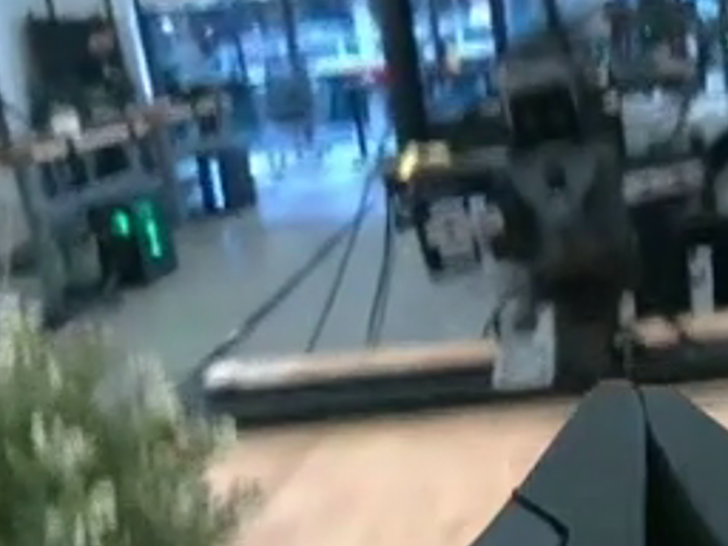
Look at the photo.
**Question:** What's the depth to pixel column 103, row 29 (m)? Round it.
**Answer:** 5.2 meters.

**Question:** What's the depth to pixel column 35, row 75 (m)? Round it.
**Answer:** 5.0 meters.

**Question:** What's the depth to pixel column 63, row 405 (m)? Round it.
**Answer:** 0.3 meters.

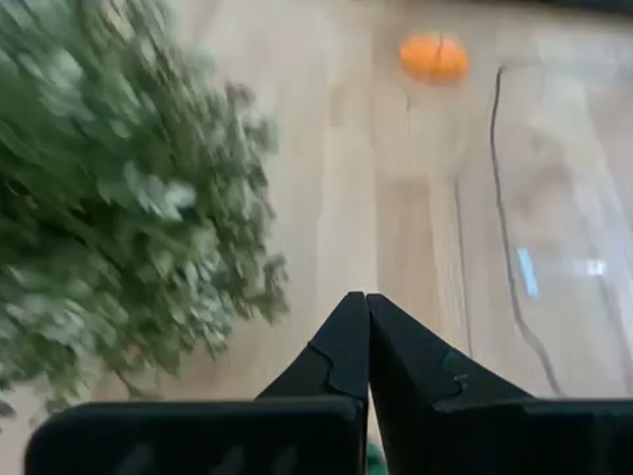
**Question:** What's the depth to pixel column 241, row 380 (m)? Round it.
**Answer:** 0.3 meters.

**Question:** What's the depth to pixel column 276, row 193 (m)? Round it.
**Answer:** 0.4 meters.

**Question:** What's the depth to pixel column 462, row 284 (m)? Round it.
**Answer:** 0.3 meters.

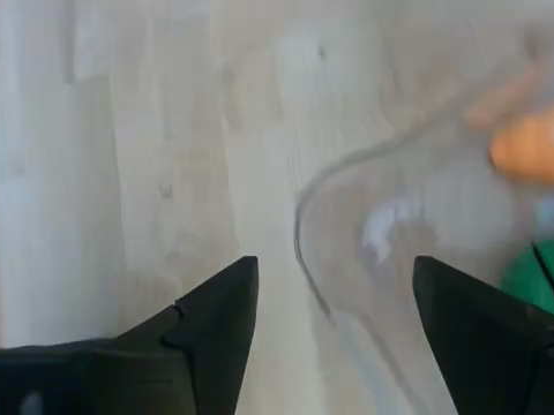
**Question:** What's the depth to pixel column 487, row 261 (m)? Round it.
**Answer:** 0.2 meters.

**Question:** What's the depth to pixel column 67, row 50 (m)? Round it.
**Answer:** 0.3 meters.

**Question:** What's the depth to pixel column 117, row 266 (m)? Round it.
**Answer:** 0.3 meters.

